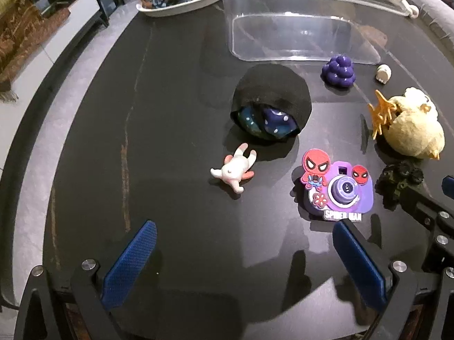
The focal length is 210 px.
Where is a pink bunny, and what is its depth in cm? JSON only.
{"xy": [234, 169], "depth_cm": 17.4}
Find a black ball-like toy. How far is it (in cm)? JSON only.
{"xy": [272, 104], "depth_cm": 15.1}
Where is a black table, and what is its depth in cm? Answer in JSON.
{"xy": [181, 90], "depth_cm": 23.8}
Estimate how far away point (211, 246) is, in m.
0.164
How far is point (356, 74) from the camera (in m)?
0.239
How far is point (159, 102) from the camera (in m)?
0.233
